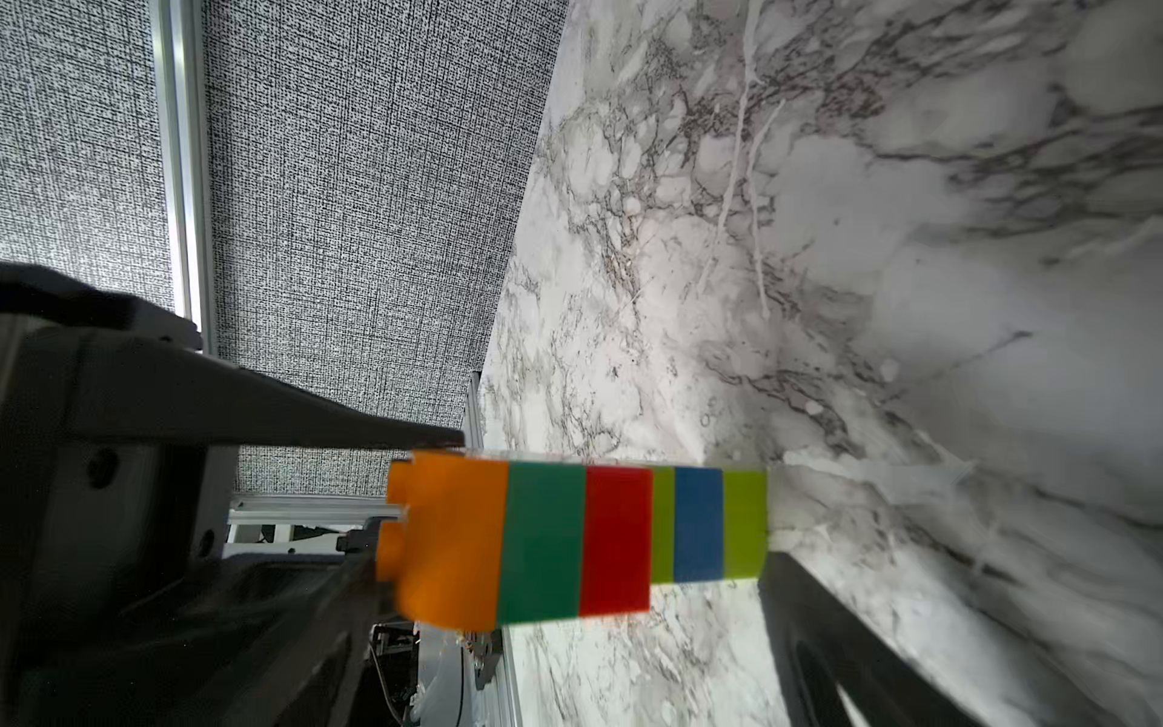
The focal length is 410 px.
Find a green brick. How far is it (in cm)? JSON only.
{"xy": [547, 488], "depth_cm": 10.0}
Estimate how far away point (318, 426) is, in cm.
9.9
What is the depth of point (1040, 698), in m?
0.077
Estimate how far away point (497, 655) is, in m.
0.374
